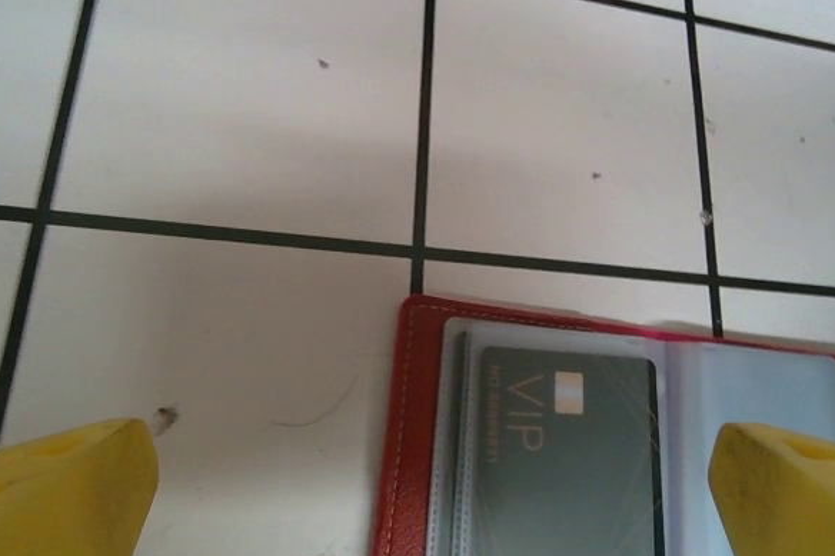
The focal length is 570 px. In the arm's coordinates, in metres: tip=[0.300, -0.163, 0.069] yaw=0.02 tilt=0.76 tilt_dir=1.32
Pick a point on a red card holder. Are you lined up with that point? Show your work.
Red card holder: pixel (401, 532)
Spot straight below the gripper: (374, 430)
Gap right in the image: about 0.007 m
Gap up in the image: about -0.025 m
Image right, in the arm's axes = (cos(yaw), sin(yaw)) = (cos(0.02), sin(0.02)) = (1.000, 0.020)
Image up, in the arm's axes = (-sin(yaw), cos(yaw)) = (-0.020, 1.000)
Move = gap right * image right + gap up * image up = 0.007 * (1.000, 0.020) + (-0.025) * (-0.020, 1.000) = (0.007, -0.025) m
Target = tip + move = (0.300, -0.163) + (0.007, -0.025) = (0.307, -0.188) m
Length of the move = sqrt(0.007^2 + (-0.025)^2) = 0.026 m
Lined up (within 0.02 m)? 0.026 >= 0.02, so no
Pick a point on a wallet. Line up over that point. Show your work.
Wallet: pixel (528, 418)
Spot straight below the gripper: (374, 430)
Gap right in the image: about 0.040 m
Gap up in the image: about 0.003 m
Image right, in the arm's axes = (cos(yaw), sin(yaw)) = (cos(0.02), sin(0.02)) = (1.000, 0.020)
Image up, in the arm's axes = (-sin(yaw), cos(yaw)) = (-0.020, 1.000)
Move = gap right * image right + gap up * image up = 0.040 * (1.000, 0.020) + 0.003 * (-0.020, 1.000) = (0.040, 0.004) m
Target = tip + move = (0.300, -0.163) + (0.040, 0.004) = (0.340, -0.159) m
Length of the move = sqrt(0.040^2 + 0.004^2) = 0.040 m
Lined up before moving (within 0.02 m)? 0.040 >= 0.02, so no
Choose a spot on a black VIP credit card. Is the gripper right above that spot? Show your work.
Black VIP credit card: pixel (565, 510)
Spot straight below the gripper: (374, 430)
Gap right in the image: about 0.050 m
Gap up in the image: about -0.021 m
Image right, in the arm's axes = (cos(yaw), sin(yaw)) = (cos(0.02), sin(0.02)) = (1.000, 0.020)
Image up, in the arm's axes = (-sin(yaw), cos(yaw)) = (-0.020, 1.000)
Move = gap right * image right + gap up * image up = 0.050 * (1.000, 0.020) + (-0.021) * (-0.020, 1.000) = (0.050, -0.020) m
Target = tip + move = (0.300, -0.163) + (0.050, -0.020) = (0.350, -0.183) m
Length of the move = sqrt(0.050^2 + (-0.020)^2) = 0.054 m
Lined up (within 0.02 m)? 0.054 >= 0.02, so no
